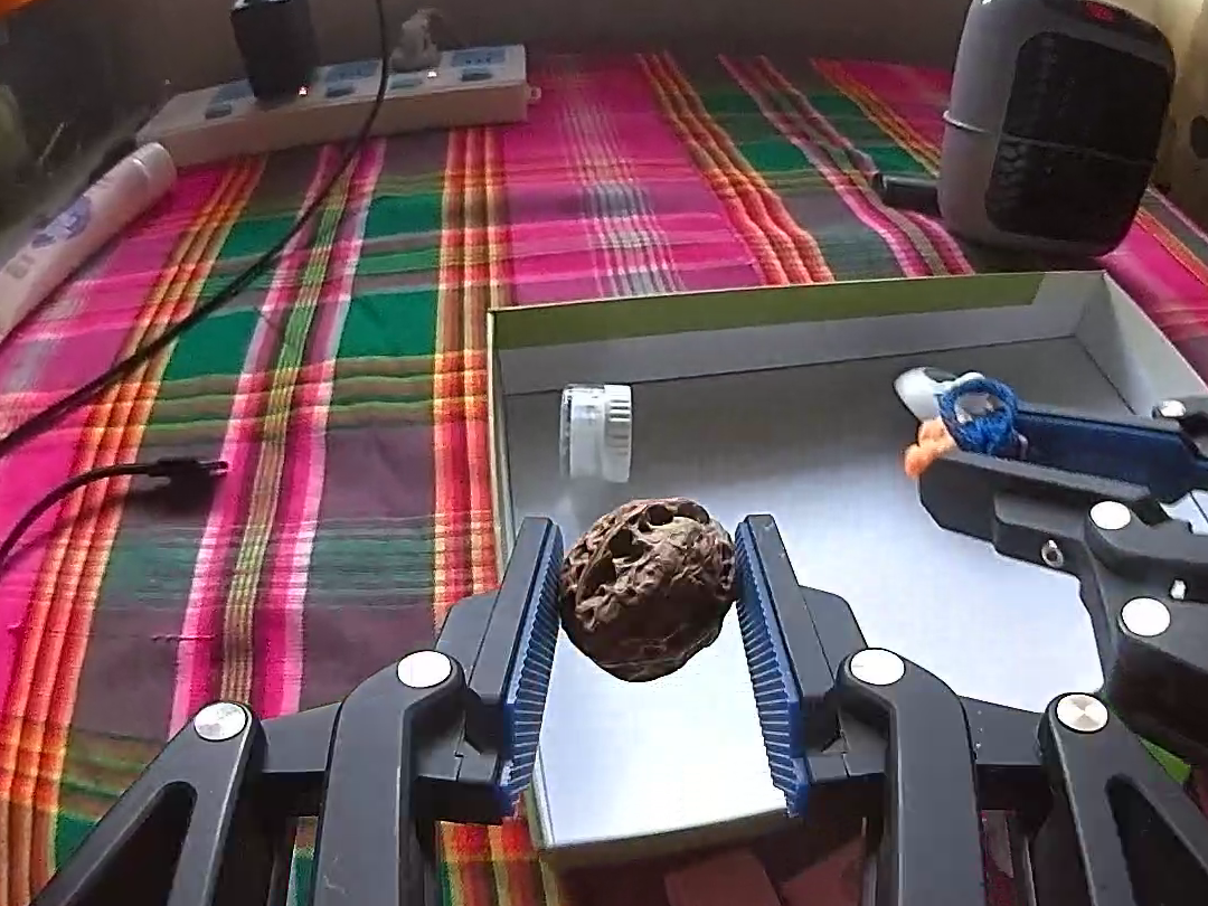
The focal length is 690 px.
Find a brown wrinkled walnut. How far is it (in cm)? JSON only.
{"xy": [649, 577], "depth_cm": 10.1}
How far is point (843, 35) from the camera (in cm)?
54.6
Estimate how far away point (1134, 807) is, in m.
0.048
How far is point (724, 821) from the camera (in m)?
0.099
